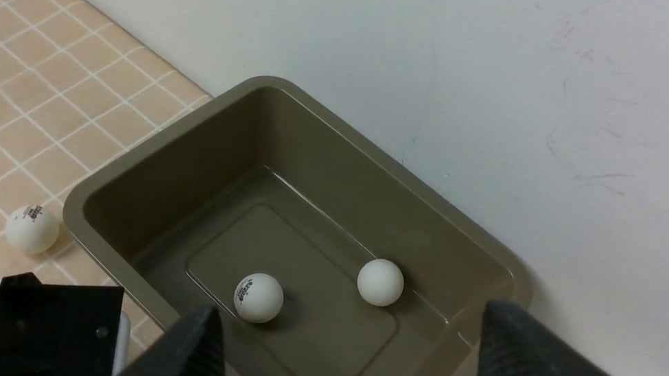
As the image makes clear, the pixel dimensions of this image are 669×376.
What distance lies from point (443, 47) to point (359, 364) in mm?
263

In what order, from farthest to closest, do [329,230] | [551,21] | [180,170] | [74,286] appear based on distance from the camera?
[329,230] > [180,170] > [551,21] > [74,286]

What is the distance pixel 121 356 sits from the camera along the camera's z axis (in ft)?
1.038

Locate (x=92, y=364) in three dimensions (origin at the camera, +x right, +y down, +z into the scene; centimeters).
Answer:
(-11.9, 8.7, 30.9)

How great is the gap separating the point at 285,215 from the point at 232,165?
0.068 meters

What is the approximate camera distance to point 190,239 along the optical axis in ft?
1.821

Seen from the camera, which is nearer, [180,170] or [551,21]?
[551,21]

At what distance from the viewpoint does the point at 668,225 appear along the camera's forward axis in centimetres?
40.1

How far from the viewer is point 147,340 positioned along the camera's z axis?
0.498m

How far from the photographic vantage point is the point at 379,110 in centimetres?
51.2

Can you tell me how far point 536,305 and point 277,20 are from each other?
0.327 metres

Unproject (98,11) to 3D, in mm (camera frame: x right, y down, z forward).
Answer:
(-265, -199, 702)

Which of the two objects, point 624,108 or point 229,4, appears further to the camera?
point 229,4

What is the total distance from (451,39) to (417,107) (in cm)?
7.2

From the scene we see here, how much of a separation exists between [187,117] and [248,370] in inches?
8.38

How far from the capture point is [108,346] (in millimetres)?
315

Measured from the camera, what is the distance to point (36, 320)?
12.67 inches

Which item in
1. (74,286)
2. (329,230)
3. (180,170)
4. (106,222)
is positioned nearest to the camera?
(74,286)

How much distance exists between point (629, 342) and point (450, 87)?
243mm

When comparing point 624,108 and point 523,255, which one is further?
point 523,255

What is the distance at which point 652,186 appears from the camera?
0.392m

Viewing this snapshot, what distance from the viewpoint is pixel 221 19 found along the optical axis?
576 mm

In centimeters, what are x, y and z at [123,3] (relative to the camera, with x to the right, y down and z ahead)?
(-22.6, -19.8, 66.8)
